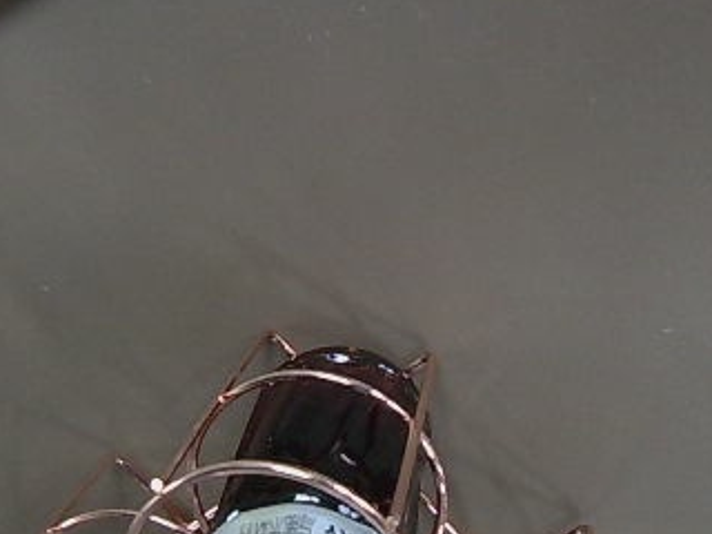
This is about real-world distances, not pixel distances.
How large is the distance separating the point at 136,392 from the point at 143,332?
0.03 metres

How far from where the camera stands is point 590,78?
32.5 cm

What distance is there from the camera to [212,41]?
0.34 m

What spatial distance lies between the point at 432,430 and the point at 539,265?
7.5 cm

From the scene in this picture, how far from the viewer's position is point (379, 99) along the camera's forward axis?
1.114ft

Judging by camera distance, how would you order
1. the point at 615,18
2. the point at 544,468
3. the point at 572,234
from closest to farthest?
the point at 615,18 → the point at 572,234 → the point at 544,468

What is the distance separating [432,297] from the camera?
0.36 meters

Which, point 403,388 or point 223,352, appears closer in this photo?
point 403,388

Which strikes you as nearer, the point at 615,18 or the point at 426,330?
the point at 615,18

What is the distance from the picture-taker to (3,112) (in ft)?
1.20

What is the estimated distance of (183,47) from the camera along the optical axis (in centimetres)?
34.5

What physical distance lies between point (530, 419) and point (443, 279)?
0.202 feet

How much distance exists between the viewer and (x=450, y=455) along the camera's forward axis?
1.250ft

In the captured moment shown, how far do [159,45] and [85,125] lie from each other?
4.1cm

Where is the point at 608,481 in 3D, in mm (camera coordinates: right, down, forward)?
(92, 78, 373)

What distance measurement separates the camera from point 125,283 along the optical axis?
1.248 feet

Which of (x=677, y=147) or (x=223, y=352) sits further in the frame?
(x=223, y=352)

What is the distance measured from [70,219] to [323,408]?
0.13 meters

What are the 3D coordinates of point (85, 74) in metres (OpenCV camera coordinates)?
(-0.093, -0.066, 0.355)

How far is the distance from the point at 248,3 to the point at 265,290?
0.10 metres

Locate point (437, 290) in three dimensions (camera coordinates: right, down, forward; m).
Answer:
(0.028, 0.008, 0.359)

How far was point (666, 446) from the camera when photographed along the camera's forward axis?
1.194 ft

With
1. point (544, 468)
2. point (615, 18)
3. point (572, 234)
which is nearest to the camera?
point (615, 18)
